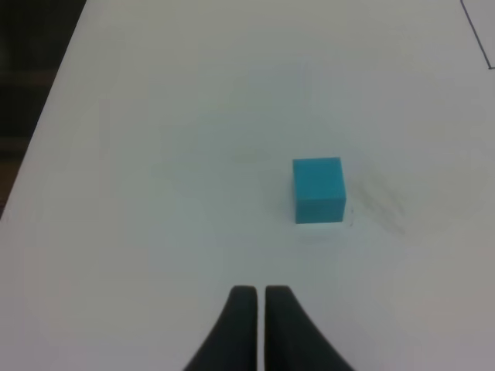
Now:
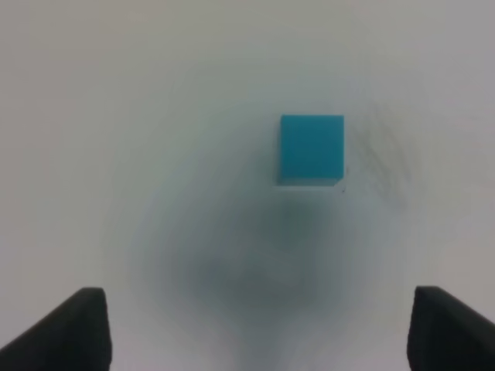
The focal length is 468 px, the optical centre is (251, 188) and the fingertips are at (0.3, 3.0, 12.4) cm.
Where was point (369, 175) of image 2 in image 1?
[370, 213]
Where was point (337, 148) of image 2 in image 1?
[339, 177]
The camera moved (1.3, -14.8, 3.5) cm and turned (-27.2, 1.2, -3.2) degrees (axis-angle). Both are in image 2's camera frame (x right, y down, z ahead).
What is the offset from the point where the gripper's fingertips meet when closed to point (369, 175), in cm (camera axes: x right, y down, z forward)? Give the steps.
Same point in image 1: (370, 213)
Lens distortion: small
Without the rotation = (370, 213) rotated by (27.2, -1.2, 3.2) degrees = (375, -14)
Parallax in y = -14 − 175 = -189 px
Pixels from centre = -14 − 188 = -202 px
Depth = (focal length × move down − pixels from centre × move ahead) / parallax = (468 × (-14.8) − (-202) × 3.5) / (-189) = (-6926.4 − (-707)) / (-189) = -6219.4 / (-189) = 32.9 cm
Right of the camera = (x − centre x) × depth / focal length = (369 − 251) × 32.9 / 468 = 8.3 cm
Down from the camera = (y − centre y) × depth / focal length = (175 − 188) × 32.9 / 468 = -0.9 cm
From the fingertips = (right, down, depth) − fingertips = (8.3, -0.9, 32.9) − (0.3, 3.0, 12.4) = (8.0, -3.9, 20.5) cm
Between the fingers? no
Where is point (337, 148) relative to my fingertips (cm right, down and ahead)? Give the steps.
Same point in image 1: (339, 177)
Lens distortion: small
Without the rotation = (339, 177) rotated by (27.2, -1.2, 3.2) degrees = (347, -60)
Parallax in y = -60 − 148 = -208 px
Pixels from centre = -60 − 188 = -248 px
Depth = (focal length × move down − pixels from centre × move ahead) / parallax = (468 × (-14.8) − (-248) × 3.5) / (-208) = (-6926.4 − (-868)) / (-208) = -6058.4 / (-208) = 29.1 cm
Right of the camera = (x − centre x) × depth / focal length = (337 − 251) × 29.1 / 468 = 5.3 cm
Down from the camera = (y − centre y) × depth / focal length = (148 − 188) × 29.1 / 468 = -2.5 cm
From the fingertips = (right, down, depth) − fingertips = (5.3, -2.5, 29.1) − (0.3, 3.0, 12.4) = (5.0, -5.5, 16.7) cm
Between the fingers? no
